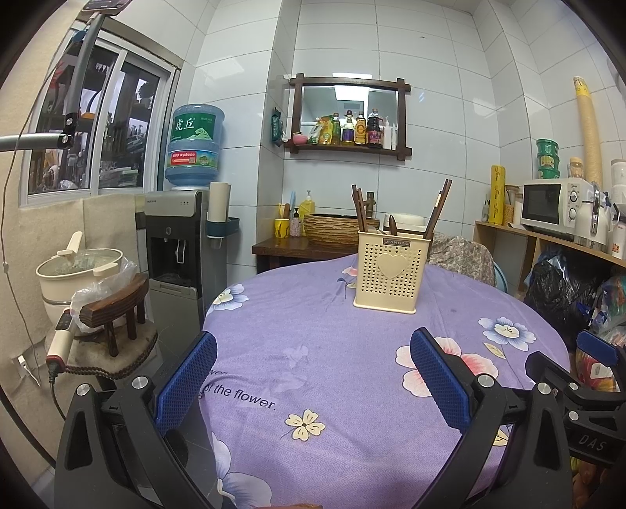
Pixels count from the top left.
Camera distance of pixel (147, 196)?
About 858 millimeters.
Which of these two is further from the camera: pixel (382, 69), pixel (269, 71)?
Pixel (382, 69).
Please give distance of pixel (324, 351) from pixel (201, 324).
About 840 millimeters.
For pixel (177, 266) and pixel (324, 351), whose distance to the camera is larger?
Pixel (177, 266).
